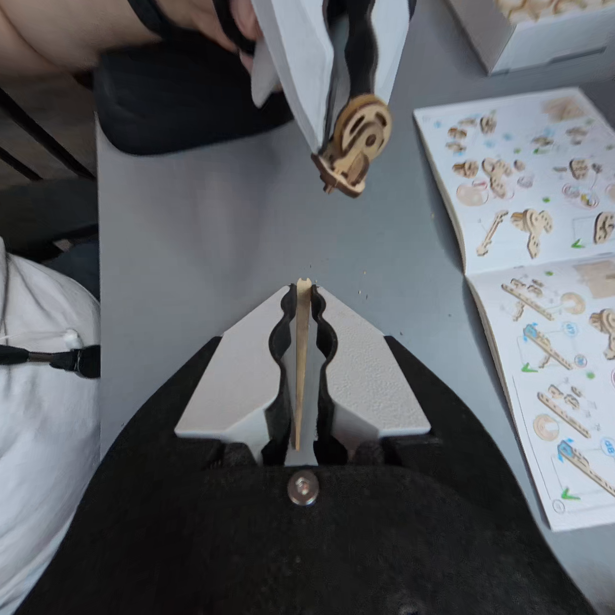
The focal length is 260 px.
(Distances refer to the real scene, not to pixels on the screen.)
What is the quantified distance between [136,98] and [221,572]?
12.06 inches

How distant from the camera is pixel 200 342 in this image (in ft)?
0.596

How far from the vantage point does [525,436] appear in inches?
6.14

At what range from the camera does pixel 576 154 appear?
19.8 centimetres

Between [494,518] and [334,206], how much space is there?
198mm

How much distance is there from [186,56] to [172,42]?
2.3 cm

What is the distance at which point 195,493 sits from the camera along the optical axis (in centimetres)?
4.9

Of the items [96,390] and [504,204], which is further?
[96,390]

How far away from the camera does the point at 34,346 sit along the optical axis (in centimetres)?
22.5

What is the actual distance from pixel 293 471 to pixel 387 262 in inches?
6.56

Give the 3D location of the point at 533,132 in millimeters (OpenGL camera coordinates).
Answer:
(183, 142, -209)

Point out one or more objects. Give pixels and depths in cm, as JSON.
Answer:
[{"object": "assembly", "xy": [356, 146], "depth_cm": 9.1}, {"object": "thin flat wooden strip", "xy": [302, 349], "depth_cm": 16.5}, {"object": "open instruction booklet", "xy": [532, 266], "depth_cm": 18.7}]

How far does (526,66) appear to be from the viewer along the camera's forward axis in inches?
9.09

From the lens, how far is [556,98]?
0.220m

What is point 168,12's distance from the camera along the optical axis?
0.186 meters

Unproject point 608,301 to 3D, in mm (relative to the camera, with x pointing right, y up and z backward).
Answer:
(200, 4, -172)

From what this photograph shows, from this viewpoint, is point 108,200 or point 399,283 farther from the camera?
point 108,200

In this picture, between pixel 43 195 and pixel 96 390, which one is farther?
pixel 43 195
